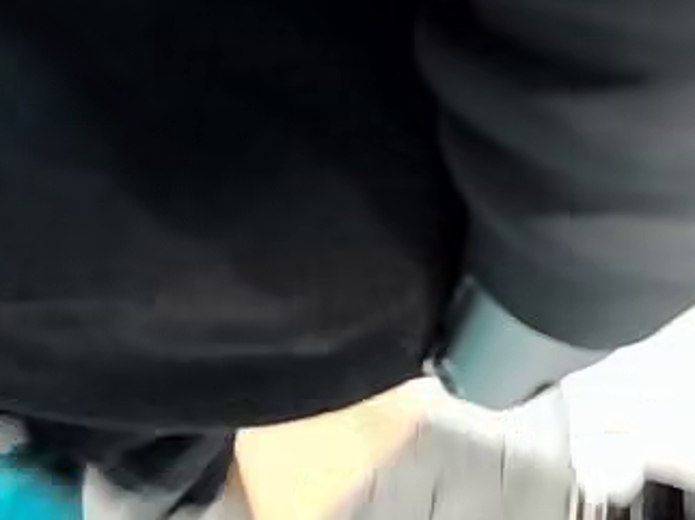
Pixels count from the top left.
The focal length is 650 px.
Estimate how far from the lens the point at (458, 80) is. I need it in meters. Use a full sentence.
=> The distance from the camera to the point at (458, 80) is 0.080 m.
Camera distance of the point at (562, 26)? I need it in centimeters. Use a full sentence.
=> In camera coordinates, the point at (562, 26) has a depth of 6.8 cm.
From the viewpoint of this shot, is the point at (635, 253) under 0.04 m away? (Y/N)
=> N.
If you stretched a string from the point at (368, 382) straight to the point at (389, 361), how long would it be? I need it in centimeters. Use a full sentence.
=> The distance separating the point at (368, 382) and the point at (389, 361) is roughly 0.9 cm.
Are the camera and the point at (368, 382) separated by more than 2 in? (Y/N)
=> Y.
